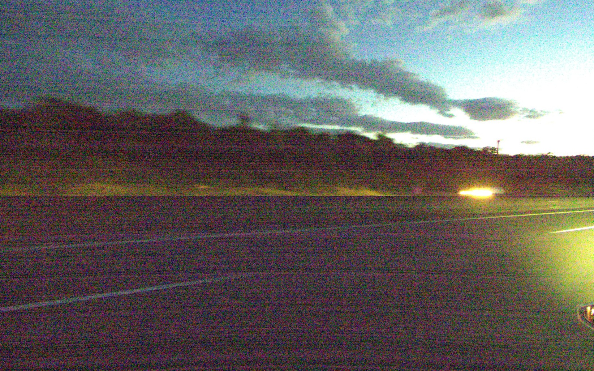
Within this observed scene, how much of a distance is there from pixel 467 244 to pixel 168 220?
8358 mm

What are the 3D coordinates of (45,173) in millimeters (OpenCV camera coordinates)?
(-20697, -1102, 24846)

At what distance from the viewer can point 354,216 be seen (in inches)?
498

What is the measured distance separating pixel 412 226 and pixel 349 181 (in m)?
29.8

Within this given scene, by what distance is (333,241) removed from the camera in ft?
25.9

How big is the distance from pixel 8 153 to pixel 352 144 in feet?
127

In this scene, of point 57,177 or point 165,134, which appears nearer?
point 57,177

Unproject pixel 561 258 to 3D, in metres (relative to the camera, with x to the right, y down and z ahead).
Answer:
(5.60, 1.46, 6.52)

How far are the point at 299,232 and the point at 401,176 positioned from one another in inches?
1674

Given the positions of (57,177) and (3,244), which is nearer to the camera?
(3,244)

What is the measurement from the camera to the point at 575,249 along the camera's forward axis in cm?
757

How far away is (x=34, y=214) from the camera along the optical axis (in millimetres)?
7594

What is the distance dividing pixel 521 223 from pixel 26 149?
36.3 meters

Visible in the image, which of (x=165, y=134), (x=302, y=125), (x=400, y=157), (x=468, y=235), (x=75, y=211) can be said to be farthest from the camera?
(x=400, y=157)

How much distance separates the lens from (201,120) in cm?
3806

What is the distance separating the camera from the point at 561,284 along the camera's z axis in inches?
190

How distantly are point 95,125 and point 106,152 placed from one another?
18.7 feet

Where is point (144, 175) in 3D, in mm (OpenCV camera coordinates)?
(-14502, -1095, 28579)

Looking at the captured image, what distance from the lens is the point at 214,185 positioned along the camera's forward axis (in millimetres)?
30890

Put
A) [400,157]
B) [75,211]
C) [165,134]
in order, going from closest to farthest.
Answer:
[75,211]
[165,134]
[400,157]

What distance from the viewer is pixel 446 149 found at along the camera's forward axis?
60857mm

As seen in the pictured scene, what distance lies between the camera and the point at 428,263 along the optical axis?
19.2 feet

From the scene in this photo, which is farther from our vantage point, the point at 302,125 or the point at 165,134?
the point at 302,125
